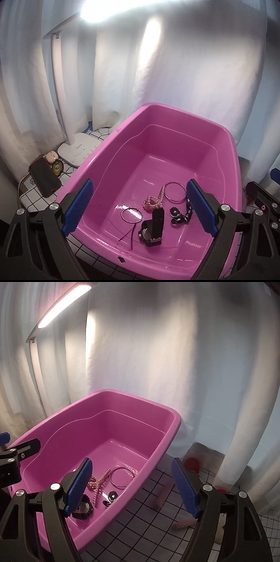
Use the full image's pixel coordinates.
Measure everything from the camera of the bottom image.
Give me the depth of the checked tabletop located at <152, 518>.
Approximately 26.3 centimetres.
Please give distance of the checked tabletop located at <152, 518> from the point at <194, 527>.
Approximately 11.4 centimetres.
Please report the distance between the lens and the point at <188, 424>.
Approximately 28.4 centimetres.
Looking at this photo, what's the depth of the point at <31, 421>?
Approximately 43.9 centimetres.
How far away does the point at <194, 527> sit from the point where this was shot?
Approximately 23.7 centimetres.
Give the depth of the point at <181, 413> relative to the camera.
Approximately 28.5 centimetres.
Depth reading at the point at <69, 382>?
Approximately 46.4 centimetres.
